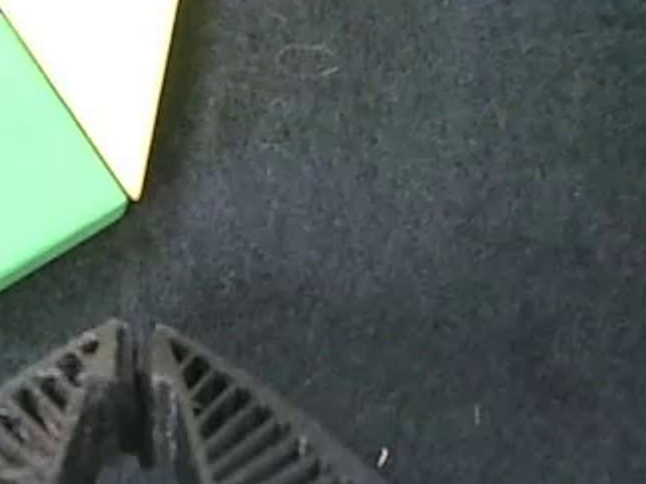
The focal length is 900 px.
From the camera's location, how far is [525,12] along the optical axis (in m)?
0.177

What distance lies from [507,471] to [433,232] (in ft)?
0.143

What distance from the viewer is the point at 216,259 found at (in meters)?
0.160

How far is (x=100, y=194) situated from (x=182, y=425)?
5.0 cm

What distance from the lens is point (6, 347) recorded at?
150mm

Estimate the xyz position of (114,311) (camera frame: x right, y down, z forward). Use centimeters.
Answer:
(-3.6, 1.2, 15.5)

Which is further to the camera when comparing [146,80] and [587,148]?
[587,148]

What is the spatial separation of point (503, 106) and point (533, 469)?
0.065 meters

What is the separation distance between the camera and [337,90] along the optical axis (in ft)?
0.550

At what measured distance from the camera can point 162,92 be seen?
161mm

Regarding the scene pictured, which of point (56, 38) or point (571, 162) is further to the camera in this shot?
point (571, 162)

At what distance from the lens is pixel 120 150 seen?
0.150 m

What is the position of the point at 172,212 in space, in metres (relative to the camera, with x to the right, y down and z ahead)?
(-0.027, -0.005, 0.159)

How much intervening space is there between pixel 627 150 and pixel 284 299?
7.0 centimetres

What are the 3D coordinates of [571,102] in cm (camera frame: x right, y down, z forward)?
(4.6, -2.6, 17.7)

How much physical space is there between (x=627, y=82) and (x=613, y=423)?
6.3 cm

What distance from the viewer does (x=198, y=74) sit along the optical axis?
0.162m

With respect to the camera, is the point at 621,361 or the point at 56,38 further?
the point at 621,361

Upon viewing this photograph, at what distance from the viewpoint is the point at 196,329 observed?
0.157 metres

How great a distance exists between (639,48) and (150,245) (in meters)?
0.099

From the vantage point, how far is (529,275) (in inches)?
6.73
